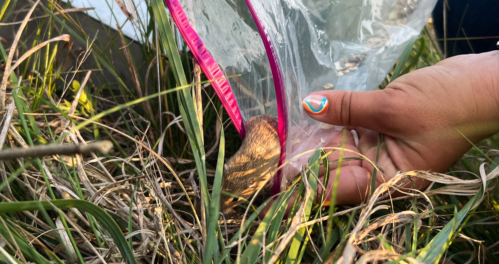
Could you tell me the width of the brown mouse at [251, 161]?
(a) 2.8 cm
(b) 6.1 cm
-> a
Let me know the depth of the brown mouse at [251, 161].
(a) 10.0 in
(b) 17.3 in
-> a
